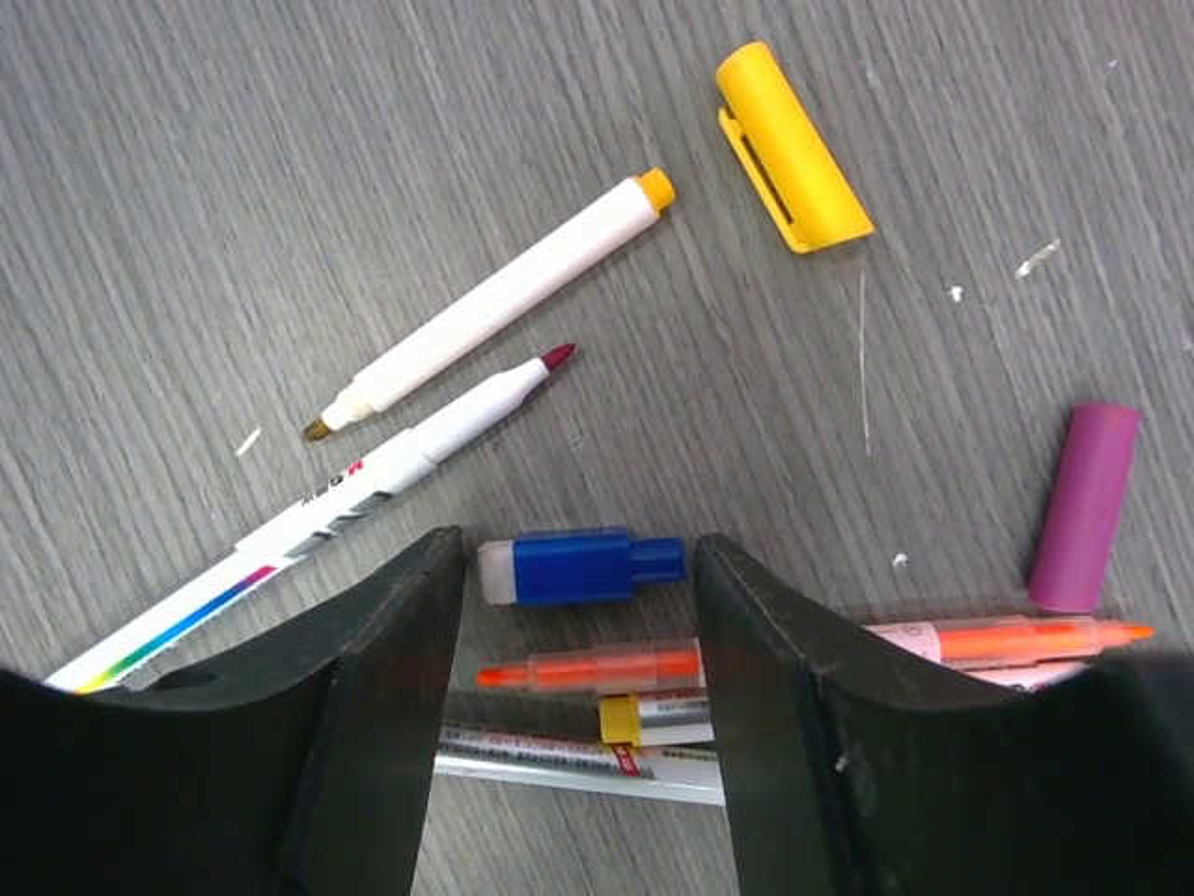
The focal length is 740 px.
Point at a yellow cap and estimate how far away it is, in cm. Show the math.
Position in the image: (780, 150)
Edge pixels: (727, 61), (835, 244)
Size in pixels = sqrt((835 - 727)^2 + (244 - 61)^2) = 212 px
Real size ≈ 4.0 cm
Depth = focal length * real size / size in pixels = 740 * 4.0 / 212 = 14.0 cm
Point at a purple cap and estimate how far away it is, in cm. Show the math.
Position in the image: (1096, 456)
Edge pixels: (1059, 611), (1109, 404)
Size in pixels = sqrt((1109 - 1059)^2 + (611 - 404)^2) = 213 px
Real size ≈ 4.2 cm
Depth = focal length * real size / size in pixels = 740 * 4.2 / 213 = 14.6 cm
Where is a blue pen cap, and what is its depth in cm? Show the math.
Position in the image: (583, 564)
Edge pixels: (483, 572), (684, 560)
Size in pixels = sqrt((684 - 483)^2 + (572 - 560)^2) = 201 px
Real size ≈ 4.0 cm
Depth = focal length * real size / size in pixels = 740 * 4.0 / 201 = 14.7 cm
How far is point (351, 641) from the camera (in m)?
0.087
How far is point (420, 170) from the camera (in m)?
0.147
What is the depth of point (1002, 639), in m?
0.147
